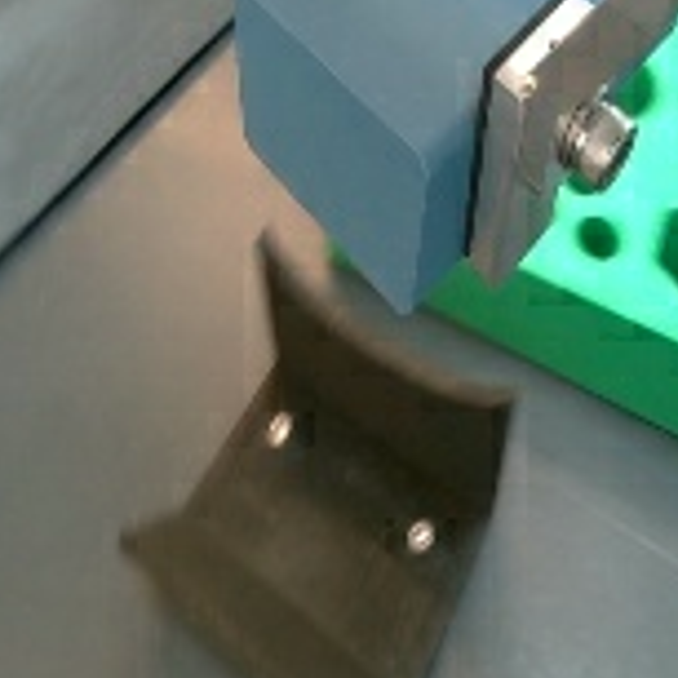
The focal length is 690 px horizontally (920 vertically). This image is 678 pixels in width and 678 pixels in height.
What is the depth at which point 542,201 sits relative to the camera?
0.388 ft

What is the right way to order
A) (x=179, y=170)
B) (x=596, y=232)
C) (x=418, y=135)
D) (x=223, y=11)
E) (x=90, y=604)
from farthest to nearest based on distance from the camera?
(x=223, y=11), (x=179, y=170), (x=596, y=232), (x=90, y=604), (x=418, y=135)

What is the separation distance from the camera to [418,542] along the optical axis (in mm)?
297

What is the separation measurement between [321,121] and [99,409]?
0.264m

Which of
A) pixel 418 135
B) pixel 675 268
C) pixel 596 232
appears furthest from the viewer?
pixel 675 268

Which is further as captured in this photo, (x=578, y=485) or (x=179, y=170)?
(x=179, y=170)

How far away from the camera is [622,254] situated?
31.3cm

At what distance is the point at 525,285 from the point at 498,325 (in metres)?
0.030

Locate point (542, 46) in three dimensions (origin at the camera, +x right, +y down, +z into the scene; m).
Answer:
(0.031, -0.034, 0.103)

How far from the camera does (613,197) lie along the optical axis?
12.96 inches

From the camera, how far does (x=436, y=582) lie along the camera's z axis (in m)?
0.295

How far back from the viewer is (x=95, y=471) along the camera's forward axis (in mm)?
336

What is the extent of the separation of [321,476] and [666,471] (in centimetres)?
16.0

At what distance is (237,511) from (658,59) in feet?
0.962

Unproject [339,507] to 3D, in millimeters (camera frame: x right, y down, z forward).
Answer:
(1, 56, 313)

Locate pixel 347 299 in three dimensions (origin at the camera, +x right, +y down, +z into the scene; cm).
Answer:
(0.5, -1.7, 37.3)

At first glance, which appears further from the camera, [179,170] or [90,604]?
[179,170]

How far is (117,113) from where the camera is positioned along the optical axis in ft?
1.429

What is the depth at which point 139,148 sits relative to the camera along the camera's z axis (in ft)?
1.439

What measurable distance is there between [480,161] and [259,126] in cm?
4.8

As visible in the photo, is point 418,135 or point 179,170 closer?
point 418,135

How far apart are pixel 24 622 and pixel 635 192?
0.315 meters

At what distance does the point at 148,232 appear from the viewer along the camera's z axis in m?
0.404
